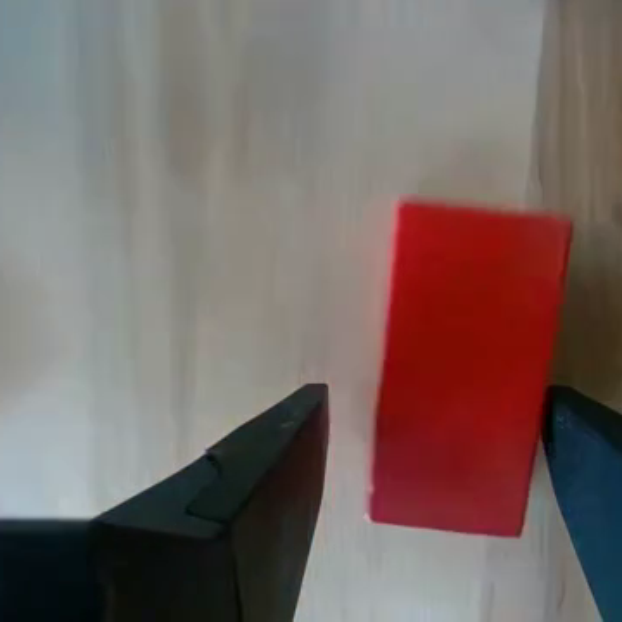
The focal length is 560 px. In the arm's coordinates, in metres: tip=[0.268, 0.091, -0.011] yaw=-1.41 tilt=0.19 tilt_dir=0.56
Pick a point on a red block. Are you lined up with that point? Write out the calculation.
Red block: at (469, 365)
Going straight down, the gripper lands at: (446, 413)
Offset right in the picture ~ 0.004 m
Offset up in the picture ~ 0.013 m
Picture right, in the arm's axes = (cos(yaw), sin(yaw)) = (cos(-1.41), sin(-1.41)) = (0.160, -0.987)
Picture up, in the arm's axes = (-sin(yaw), cos(yaw)) = (0.987, 0.160)
Move = offset right * picture right + offset up * picture up = 0.004 * (0.160, -0.987) + 0.013 * (0.987, 0.160) = (0.013, -0.002) m
New position = tip + move = (0.268, 0.091) + (0.013, -0.002) = (0.281, 0.089) m
Length of the move = sqrt(0.013**2 + (-0.002)**2) = 0.013 m
Lined up (within 0.02 m)? 0.013 < 0.02, so yes
